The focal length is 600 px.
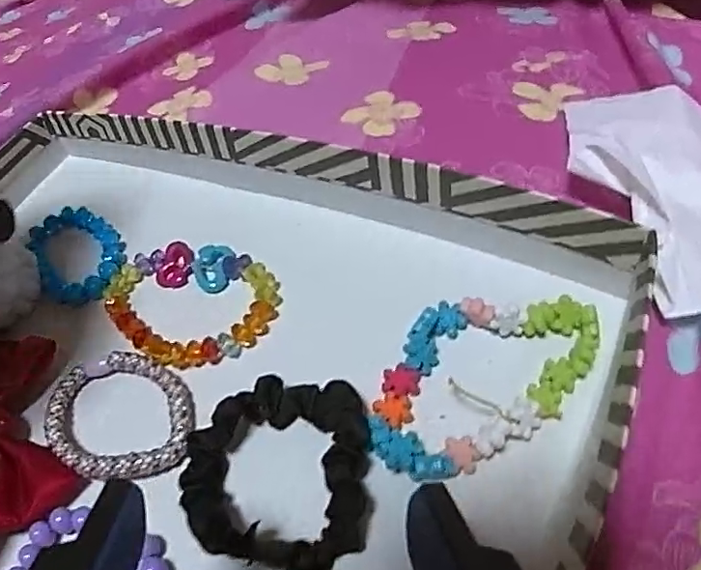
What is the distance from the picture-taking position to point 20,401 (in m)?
0.21

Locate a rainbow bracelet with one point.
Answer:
(191, 346)

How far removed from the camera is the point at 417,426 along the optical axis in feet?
0.61

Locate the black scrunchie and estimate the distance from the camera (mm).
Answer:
(199, 482), 174 mm

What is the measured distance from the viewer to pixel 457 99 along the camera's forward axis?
31.0 cm

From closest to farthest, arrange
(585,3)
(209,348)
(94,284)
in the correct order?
(209,348) < (94,284) < (585,3)

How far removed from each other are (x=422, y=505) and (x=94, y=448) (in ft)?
0.46

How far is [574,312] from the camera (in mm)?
198

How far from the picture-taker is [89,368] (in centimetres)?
21.8

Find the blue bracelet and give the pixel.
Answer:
(45,265)

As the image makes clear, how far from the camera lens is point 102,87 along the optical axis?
375 millimetres

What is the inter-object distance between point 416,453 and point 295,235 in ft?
0.37

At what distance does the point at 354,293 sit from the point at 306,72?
18.5 cm

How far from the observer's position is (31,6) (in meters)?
0.62

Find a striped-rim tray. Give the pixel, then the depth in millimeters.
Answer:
[296, 155], 242 millimeters

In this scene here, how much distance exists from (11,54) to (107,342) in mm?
463

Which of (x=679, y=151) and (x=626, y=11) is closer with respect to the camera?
(x=679, y=151)

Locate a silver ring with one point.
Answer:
(66, 413)

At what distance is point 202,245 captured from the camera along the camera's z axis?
0.842 ft

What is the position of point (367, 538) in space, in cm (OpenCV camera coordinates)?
(0.6, 7.4, 16.3)

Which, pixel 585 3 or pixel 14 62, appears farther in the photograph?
pixel 14 62

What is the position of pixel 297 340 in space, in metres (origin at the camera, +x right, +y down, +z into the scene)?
(-0.019, 0.020, 0.215)
